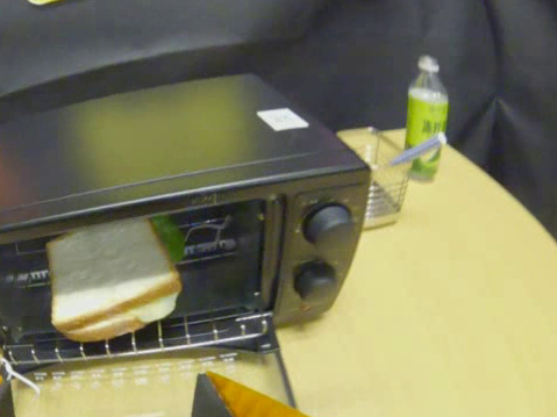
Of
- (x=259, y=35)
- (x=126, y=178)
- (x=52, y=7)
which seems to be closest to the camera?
(x=126, y=178)

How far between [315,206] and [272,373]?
0.610 feet

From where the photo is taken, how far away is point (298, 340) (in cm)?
35.3

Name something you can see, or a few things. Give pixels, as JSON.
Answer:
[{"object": "wire rack", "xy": [154, 336]}, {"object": "wire basket", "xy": [384, 180]}, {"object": "green bottle", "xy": [427, 116]}, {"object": "round wooden bench", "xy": [457, 336]}]

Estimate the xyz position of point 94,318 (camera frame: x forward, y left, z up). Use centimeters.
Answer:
(24.2, 13.2, -9.6)

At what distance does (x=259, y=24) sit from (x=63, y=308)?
2.135 feet

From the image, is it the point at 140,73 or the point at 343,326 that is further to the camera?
the point at 140,73

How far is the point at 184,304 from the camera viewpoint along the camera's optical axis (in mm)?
335

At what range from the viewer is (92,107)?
1.166 feet

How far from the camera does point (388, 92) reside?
2.758 ft

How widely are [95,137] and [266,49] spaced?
504 mm

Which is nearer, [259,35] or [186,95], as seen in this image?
[186,95]

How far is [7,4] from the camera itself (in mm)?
427

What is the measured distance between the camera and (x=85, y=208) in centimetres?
20.1

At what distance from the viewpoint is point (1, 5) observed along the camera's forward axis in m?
0.422

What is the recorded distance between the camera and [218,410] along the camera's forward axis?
11.5cm

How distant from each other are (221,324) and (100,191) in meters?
0.174

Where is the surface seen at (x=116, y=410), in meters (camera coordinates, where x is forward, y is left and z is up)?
(0.264, 0.124, -0.207)
